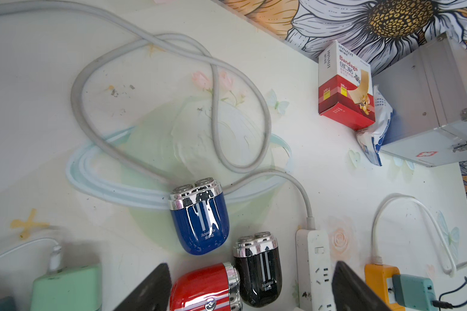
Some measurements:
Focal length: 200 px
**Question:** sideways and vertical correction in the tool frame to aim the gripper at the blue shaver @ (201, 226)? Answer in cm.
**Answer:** In gripper coordinates, pointing the fingers straight at the blue shaver @ (201, 226) calls for a shift of 5.4 cm left and 6.0 cm down.

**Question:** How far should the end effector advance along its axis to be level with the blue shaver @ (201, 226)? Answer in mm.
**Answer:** The fingertips would draw even with the blue shaver @ (201, 226) after a forward move of 93 mm.

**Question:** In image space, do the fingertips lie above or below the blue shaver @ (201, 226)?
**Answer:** In the picture, the fingertips are below the blue shaver @ (201, 226).

